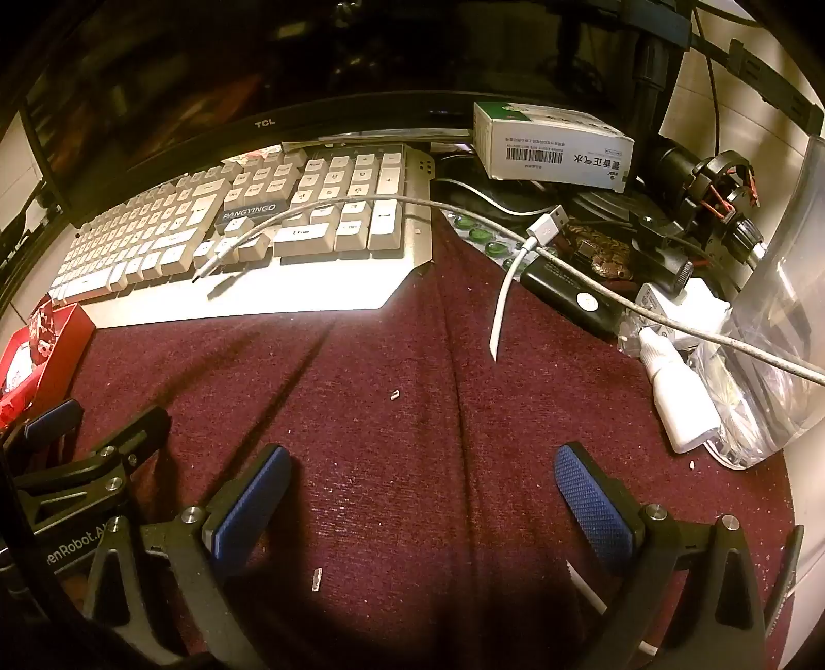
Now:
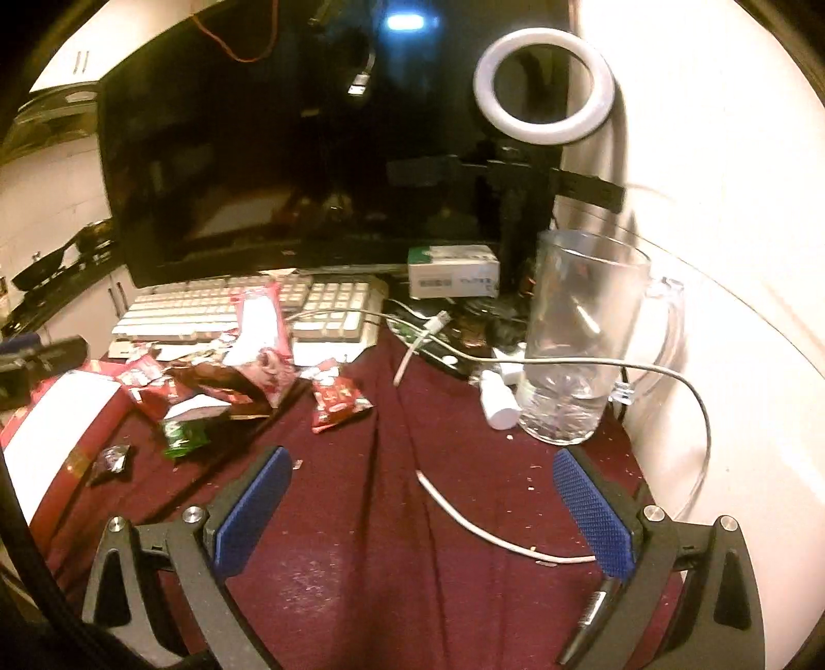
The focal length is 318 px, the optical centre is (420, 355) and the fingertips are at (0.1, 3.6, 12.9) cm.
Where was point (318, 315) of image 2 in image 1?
[317, 210]
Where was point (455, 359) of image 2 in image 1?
[594, 301]
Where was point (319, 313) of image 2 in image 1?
[320, 207]
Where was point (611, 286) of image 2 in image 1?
out of view
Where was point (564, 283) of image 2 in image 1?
out of view
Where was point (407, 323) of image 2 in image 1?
[485, 219]
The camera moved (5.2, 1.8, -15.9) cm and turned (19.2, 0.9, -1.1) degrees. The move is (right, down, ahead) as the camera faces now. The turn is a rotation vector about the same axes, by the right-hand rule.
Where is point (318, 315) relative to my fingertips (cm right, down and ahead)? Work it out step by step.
Match in image 1: (317, 210)
Lens distortion: too large to triangulate
Depth ≈ 34.6 cm
Right of the camera ≈ -11.5 cm
Down from the camera ≈ -4.5 cm
Offset = (right, down, depth) - fingertips = (-11.5, -4.5, 34.6) - (0.1, 3.6, 12.9) = (-11.6, -8.1, 21.7) cm
Is that point where the fingertips would close? no
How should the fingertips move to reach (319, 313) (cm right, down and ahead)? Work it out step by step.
Match in image 1: (320, 207)
Lens distortion: too large to triangulate
Depth ≈ 35.0 cm
Right of the camera ≈ -11.5 cm
Down from the camera ≈ -4.8 cm
Offset = (right, down, depth) - fingertips = (-11.5, -4.8, 35.0) - (0.1, 3.6, 12.9) = (-11.6, -8.4, 22.1) cm
Is that point where the fingertips would close? no
